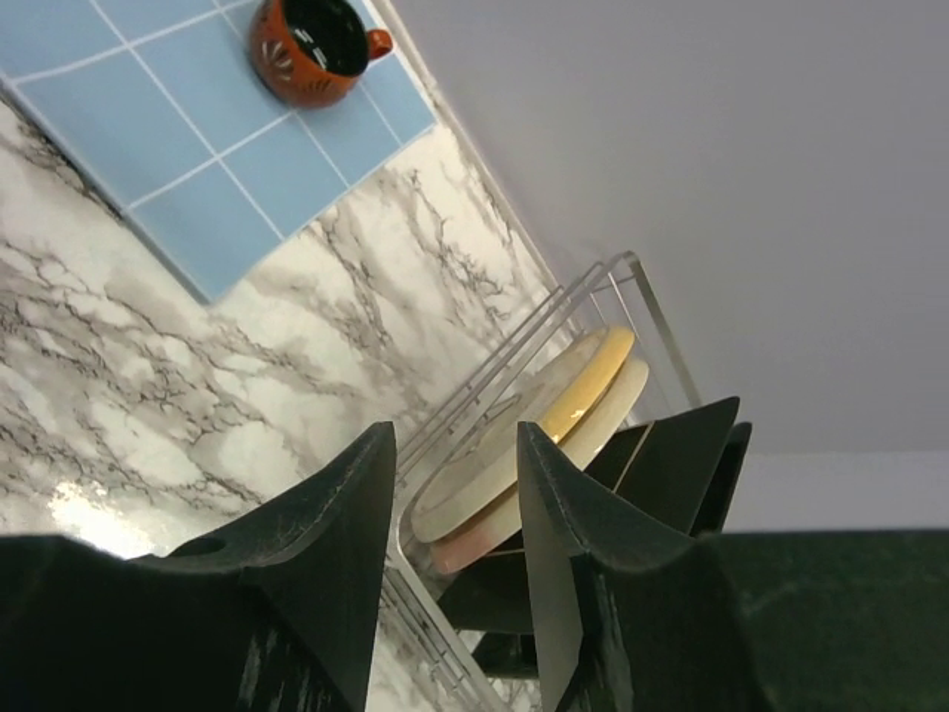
In this image, is the cream round plates seen at (x=579, y=383) less than 10 inches from the tips of the fingers? (yes/no)
Answer: yes
Find the left/right offset of the dark square plates seen at (x=675, y=445) relative to the tips of the gripper. No need to be exact.
Answer: right by 5 inches
What is the remaining forward travel for the fingers to reach the dark square plates seen at (x=675, y=445)? No need to be exact.
Answer: 5 inches
